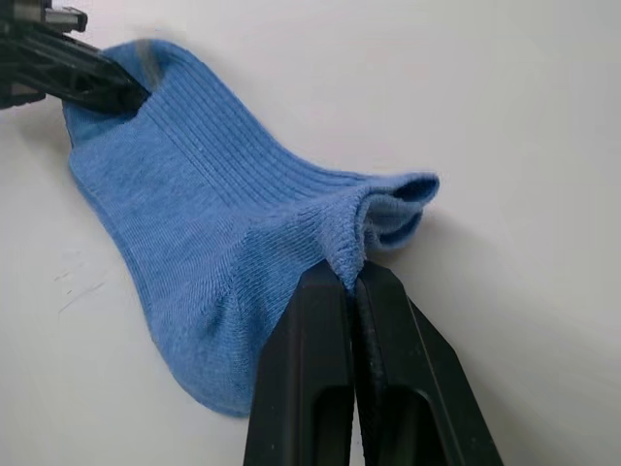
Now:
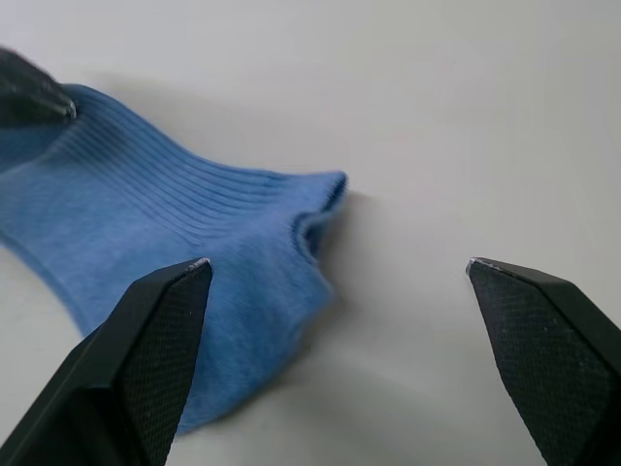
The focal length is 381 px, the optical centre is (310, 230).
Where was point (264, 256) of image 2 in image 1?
moved
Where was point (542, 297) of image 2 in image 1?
on the gripper
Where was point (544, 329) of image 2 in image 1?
on the gripper
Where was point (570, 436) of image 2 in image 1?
on the gripper
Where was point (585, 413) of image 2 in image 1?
on the gripper
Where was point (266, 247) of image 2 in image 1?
moved
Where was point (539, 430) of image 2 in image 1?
on the gripper
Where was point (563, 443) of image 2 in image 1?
on the gripper
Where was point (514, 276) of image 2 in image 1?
on the gripper
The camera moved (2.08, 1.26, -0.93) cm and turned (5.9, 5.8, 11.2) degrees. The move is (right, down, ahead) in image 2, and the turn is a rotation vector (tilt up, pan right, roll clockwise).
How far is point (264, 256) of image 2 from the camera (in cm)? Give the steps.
Match in image 1: it moved, so can't triangulate
Depth by eye ≈ 10.9 cm
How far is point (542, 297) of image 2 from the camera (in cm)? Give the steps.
Match in image 1: it moves with the camera, so can't triangulate
Depth by eye ≈ 7.0 cm
